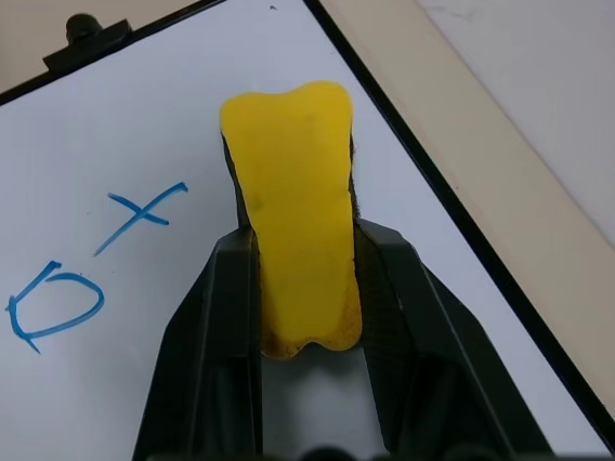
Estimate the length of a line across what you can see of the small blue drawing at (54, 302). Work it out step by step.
True size: about 2.7 cm
Endpoints: (17, 336), (83, 278)
Size in pixels = sqrt((83 - 17)^2 + (336 - 278)^2) = 88 px
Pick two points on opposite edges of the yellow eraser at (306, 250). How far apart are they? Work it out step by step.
True size: about 6.0 cm
Endpoints: (282, 93), (321, 343)
Size in pixels = sqrt((321 - 282)^2 + (343 - 93)^2) = 253 px
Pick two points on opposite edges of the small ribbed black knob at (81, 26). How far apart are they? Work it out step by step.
True size: about 1.3 cm
Endpoints: (66, 32), (97, 20)
Size in pixels = sqrt((97 - 66)^2 + (32 - 20)^2) = 33 px
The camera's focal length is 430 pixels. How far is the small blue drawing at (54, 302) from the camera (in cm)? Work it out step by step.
Depth = focal length * true size / size in pixels = 430 * 2.7 / 88 = 13.2 cm
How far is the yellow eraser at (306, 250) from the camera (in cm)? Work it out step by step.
Depth = focal length * true size / size in pixels = 430 * 6.0 / 253 = 10.2 cm
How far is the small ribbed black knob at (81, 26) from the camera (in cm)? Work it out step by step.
Depth = focal length * true size / size in pixels = 430 * 1.3 / 33 = 16.9 cm
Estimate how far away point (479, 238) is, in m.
0.124
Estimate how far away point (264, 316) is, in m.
0.091
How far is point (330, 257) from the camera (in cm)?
9.3
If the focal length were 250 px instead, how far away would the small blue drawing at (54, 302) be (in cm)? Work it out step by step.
Depth = focal length * true size / size in pixels = 250 * 2.7 / 88 = 7.7 cm
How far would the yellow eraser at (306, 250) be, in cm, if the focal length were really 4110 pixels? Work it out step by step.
Depth = focal length * true size / size in pixels = 4110 * 6.0 / 253 = 97.5 cm
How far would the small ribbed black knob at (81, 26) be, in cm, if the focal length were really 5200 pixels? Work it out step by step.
Depth = focal length * true size / size in pixels = 5200 * 1.3 / 33 = 204.8 cm
